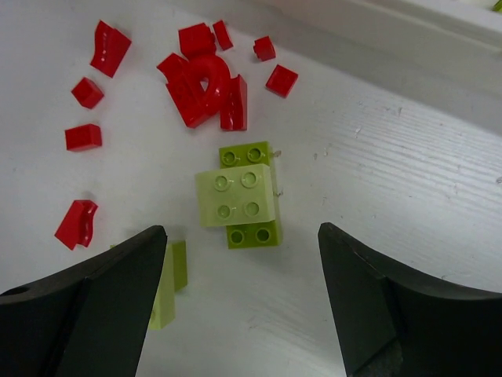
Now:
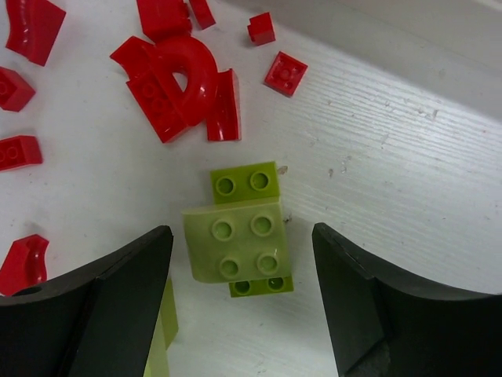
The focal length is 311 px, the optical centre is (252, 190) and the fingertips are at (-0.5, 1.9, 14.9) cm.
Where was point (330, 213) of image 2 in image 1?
[314, 189]
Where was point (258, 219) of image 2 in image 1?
[246, 174]
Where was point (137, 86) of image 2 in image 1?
[173, 87]
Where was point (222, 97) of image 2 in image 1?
[232, 95]
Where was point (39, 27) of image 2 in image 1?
[113, 51]
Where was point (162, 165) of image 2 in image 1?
[186, 146]
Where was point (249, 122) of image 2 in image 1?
[253, 117]
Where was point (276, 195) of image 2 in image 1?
[266, 165]
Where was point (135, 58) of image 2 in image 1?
[173, 68]
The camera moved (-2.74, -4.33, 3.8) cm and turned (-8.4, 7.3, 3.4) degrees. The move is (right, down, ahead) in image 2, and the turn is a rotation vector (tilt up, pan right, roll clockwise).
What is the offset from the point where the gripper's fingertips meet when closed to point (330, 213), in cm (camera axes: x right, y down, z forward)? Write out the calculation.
Match in image 1: (314, 189)
Lens distortion: small
With the camera's turn undone = (314, 189) rotated by (8.4, -7.3, -3.4) degrees = (273, 141)
Parallax in y = 141 - 213 = -72 px
Pixels from centre = 141 - 190 = -49 px
Depth = (focal length × move down - pixels from centre × move ahead) / parallax = (311 × (-4.33) - (-49) × 3.8) / (-72) = (-1346.63 - (-186.2)) / (-72) = -1160.43 / (-72) = 16.1 cm
Right of the camera = (x - centre x) × depth / focal length = (330 - 252) × 16.1 / 311 = 4.0 cm
Down from the camera = (y - centre y) × depth / focal length = (213 - 190) × 16.1 / 311 = 1.2 cm
From the fingertips = (right, down, depth) - fingertips = (4.0, 1.2, 16.1) - (-0.5, 1.9, 14.9) = (4.5, -0.7, 1.2) cm
Between the fingers? maybe
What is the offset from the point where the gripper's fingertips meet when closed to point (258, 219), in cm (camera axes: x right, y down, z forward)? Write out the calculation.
Match in image 1: (246, 174)
Lens distortion: small
With the camera's turn undone = (246, 174) rotated by (8.4, -7.3, -3.4) degrees = (203, 129)
Parallax in y = 129 - 219 = -90 px
Pixels from centre = 129 - 190 = -61 px
Depth = (focal length × move down - pixels from centre × move ahead) / parallax = (311 × (-4.33) - (-61) × 3.8) / (-90) = (-1346.63 - (-231.8)) / (-90) = -1114.83 / (-90) = 12.4 cm
Right of the camera = (x - centre x) × depth / focal length = (258 - 252) × 12.4 / 311 = 0.2 cm
Down from the camera = (y - centre y) × depth / focal length = (219 - 190) × 12.4 / 311 = 1.2 cm
From the fingertips = (right, down, depth) - fingertips = (0.2, 1.2, 12.4) - (-0.5, 1.9, 14.9) = (0.7, -0.7, -2.5) cm
Between the fingers? no
